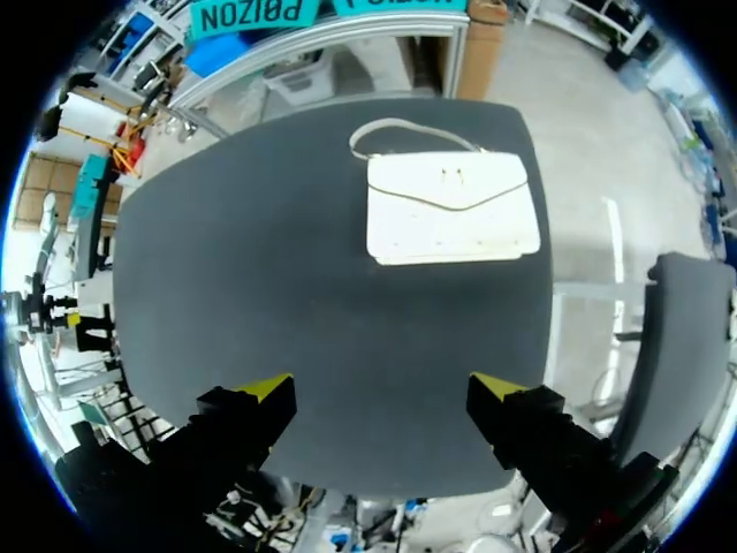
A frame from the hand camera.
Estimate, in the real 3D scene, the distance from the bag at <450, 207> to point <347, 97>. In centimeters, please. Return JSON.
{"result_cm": 116.8}

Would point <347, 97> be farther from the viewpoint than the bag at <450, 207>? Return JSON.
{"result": true}

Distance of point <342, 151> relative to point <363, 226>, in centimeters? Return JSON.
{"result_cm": 12.7}

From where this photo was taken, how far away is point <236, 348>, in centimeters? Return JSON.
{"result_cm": 35.7}

